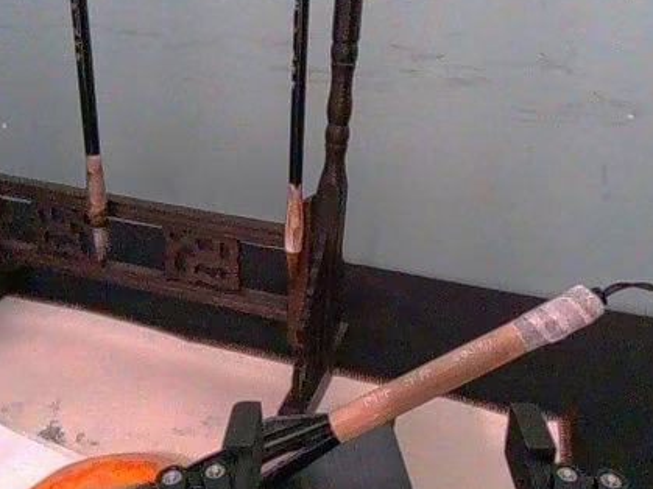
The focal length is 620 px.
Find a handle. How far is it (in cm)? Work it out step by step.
Location: (571, 312)
Endpoints: (334, 433), (597, 297)
Size in the image = sqrt((597 - 334)^2 + (433 - 297)^2) = 296 px
Actual size: about 11.4 cm
Depth = focal length * actual size / size in the image = 620 * 11.4 / 296 = 23.9 cm
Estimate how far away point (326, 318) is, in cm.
35.2
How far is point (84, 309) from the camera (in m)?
0.43
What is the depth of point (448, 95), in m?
0.46
